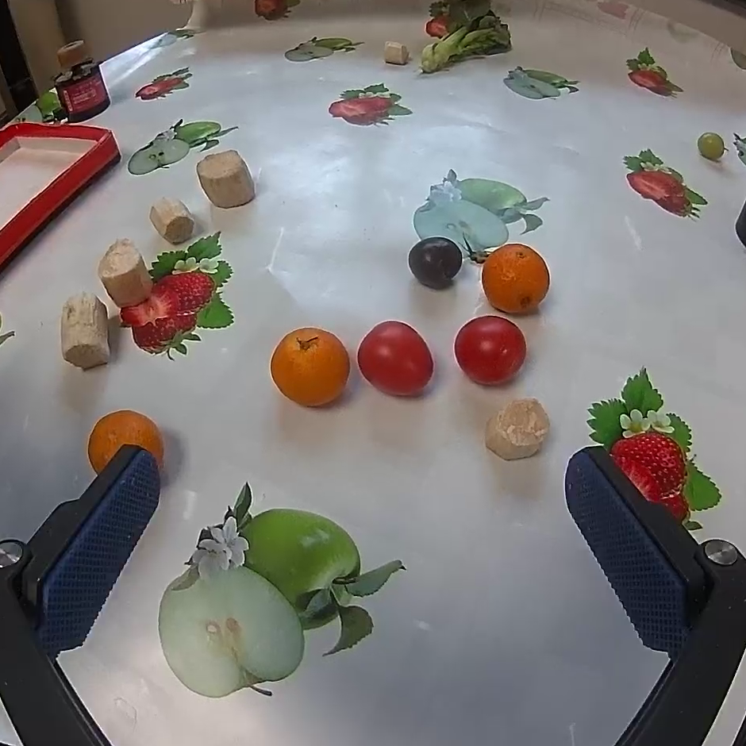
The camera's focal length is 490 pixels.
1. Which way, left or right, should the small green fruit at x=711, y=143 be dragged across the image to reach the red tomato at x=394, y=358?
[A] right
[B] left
[B] left
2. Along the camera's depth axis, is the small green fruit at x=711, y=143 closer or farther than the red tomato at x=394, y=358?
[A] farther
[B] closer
[A] farther
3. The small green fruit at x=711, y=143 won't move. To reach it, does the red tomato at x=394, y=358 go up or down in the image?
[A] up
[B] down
[A] up
